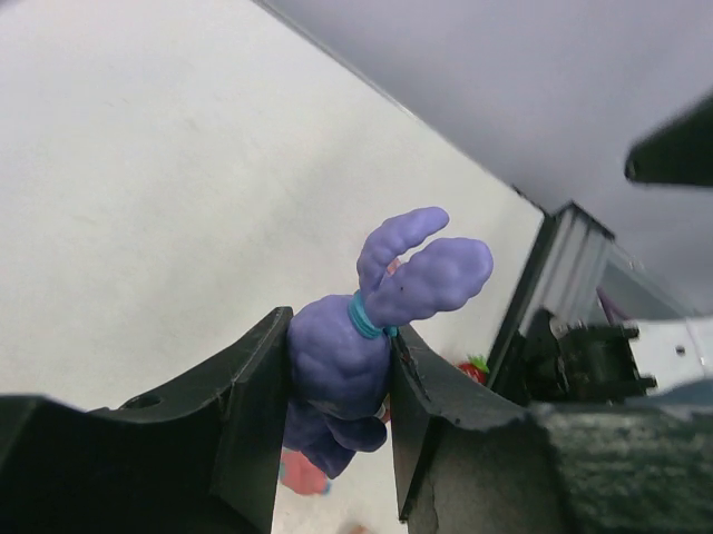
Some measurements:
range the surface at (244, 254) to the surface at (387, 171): 235 mm.
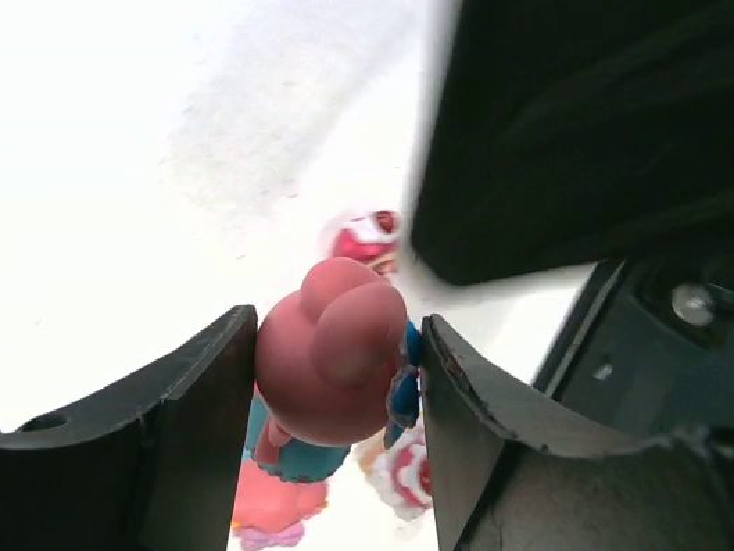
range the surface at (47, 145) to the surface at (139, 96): 60 mm.
